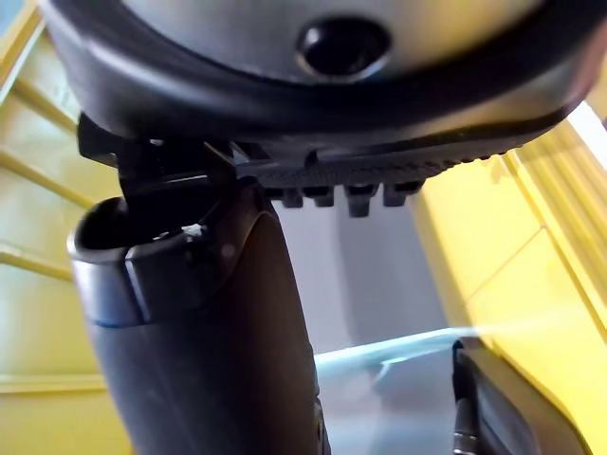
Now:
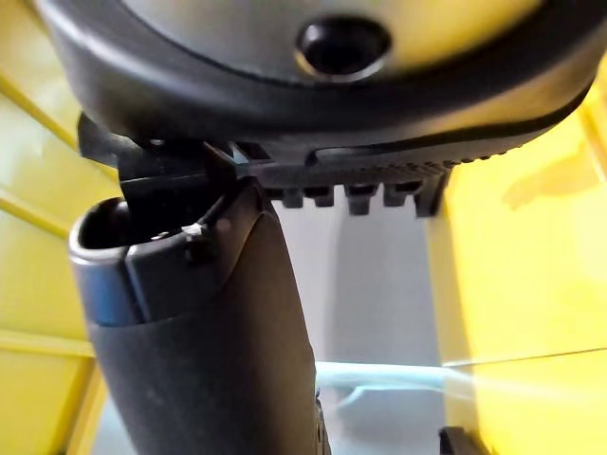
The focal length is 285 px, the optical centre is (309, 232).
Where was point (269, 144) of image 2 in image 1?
on the gripper
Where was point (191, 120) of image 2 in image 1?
on the gripper
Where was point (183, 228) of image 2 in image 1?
on the gripper
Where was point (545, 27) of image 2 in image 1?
on the gripper
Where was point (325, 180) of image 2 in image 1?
on the gripper
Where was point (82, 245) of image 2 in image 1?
on the gripper
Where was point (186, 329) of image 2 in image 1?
on the gripper
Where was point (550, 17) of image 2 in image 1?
on the gripper
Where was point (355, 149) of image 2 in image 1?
on the gripper
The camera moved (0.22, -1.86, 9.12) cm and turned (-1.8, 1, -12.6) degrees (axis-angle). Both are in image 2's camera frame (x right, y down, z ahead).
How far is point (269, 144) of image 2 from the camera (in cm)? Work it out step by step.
In image 1: it moves with the camera, so can't triangulate
Estimated depth ≈ 6.5 cm
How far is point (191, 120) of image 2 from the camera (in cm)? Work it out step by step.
In image 1: it moves with the camera, so can't triangulate
Estimated depth ≈ 5.7 cm
